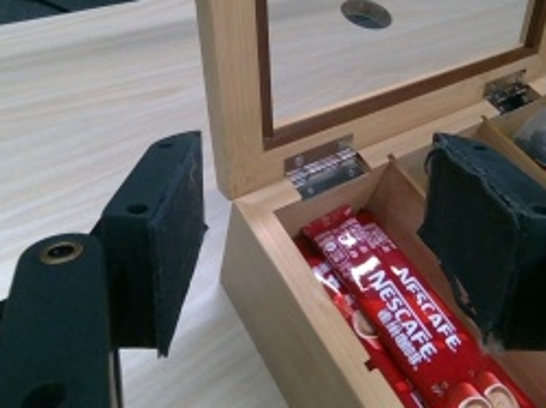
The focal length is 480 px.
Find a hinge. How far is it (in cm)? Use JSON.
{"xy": [324, 166], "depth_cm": 21.6}
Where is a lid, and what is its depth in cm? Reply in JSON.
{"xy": [313, 84], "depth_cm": 20.9}
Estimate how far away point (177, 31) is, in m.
0.386
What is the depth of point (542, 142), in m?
0.257
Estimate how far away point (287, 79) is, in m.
0.200
